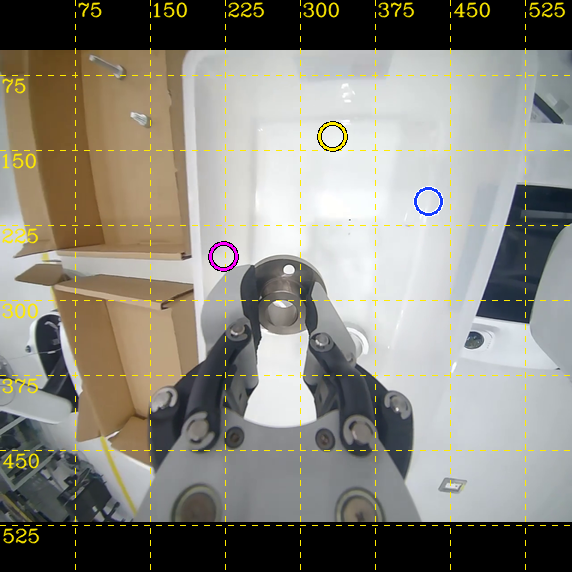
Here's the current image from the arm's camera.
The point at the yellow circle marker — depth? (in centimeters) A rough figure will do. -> 20 cm
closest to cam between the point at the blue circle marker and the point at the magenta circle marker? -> the point at the blue circle marker
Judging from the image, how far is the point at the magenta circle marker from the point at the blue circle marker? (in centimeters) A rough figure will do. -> 22 cm
